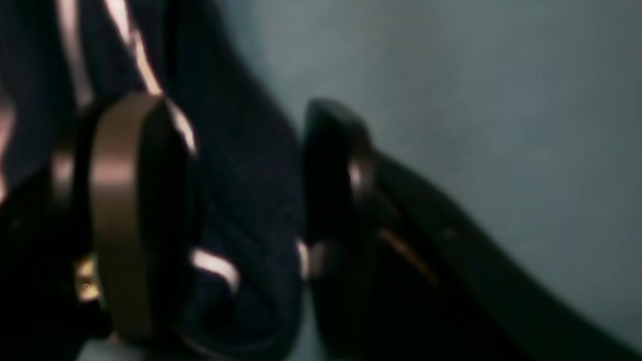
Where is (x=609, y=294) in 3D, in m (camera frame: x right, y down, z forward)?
(0.045, 0.018, 0.098)

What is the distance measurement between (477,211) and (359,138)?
0.029 meters

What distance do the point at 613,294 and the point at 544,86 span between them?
3.5cm

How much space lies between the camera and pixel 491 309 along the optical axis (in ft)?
0.218

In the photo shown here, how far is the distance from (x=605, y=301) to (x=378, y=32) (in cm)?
6.1

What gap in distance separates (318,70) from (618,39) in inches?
1.95

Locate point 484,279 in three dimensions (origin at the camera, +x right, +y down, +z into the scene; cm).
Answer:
(1.9, 1.2, 7.2)

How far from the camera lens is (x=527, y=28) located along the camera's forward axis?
103mm

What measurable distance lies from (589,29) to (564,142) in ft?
0.062

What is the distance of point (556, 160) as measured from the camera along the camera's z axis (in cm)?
10.1

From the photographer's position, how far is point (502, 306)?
0.067 metres

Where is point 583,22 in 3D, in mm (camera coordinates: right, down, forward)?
(42, -26, 100)

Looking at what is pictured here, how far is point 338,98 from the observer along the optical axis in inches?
4.55

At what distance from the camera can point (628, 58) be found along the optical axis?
97mm

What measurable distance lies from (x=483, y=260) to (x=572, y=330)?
0.013m

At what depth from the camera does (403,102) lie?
0.367 feet

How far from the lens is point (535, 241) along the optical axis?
0.102 meters

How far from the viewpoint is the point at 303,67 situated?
111 millimetres
